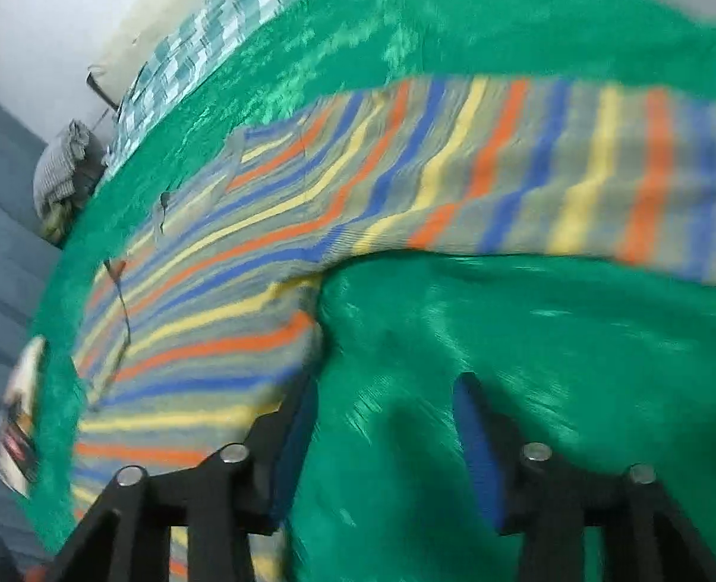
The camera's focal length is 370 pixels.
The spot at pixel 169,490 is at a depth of 69 mm.
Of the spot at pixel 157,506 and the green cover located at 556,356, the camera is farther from the green cover located at 556,356.
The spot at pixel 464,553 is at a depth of 101 mm.
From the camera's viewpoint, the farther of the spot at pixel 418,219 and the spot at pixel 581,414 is the spot at pixel 418,219.
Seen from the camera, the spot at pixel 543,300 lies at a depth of 123 mm.
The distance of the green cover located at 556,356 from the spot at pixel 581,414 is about 23 mm.
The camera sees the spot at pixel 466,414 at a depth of 97 mm.
